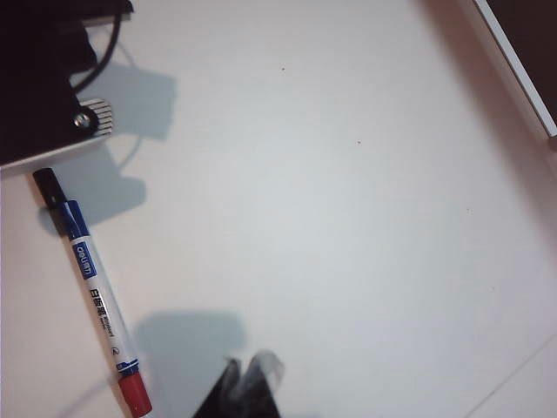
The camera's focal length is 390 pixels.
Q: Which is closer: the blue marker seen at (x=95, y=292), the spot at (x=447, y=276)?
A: I'd say the blue marker seen at (x=95, y=292).
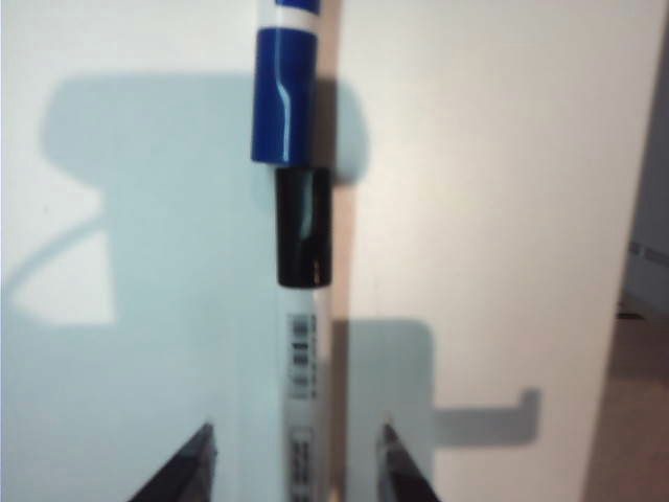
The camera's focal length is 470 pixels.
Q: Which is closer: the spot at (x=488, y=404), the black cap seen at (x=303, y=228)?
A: I'd say the black cap seen at (x=303, y=228).
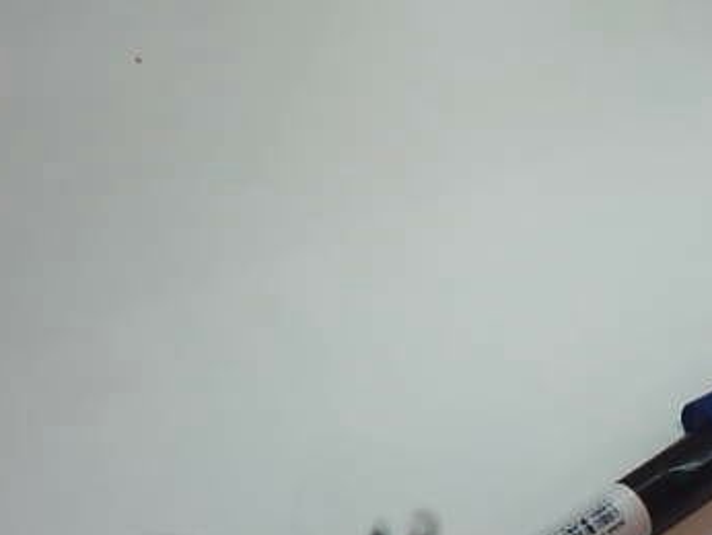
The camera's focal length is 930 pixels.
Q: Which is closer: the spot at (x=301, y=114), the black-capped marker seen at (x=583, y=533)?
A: I'd say the black-capped marker seen at (x=583, y=533).
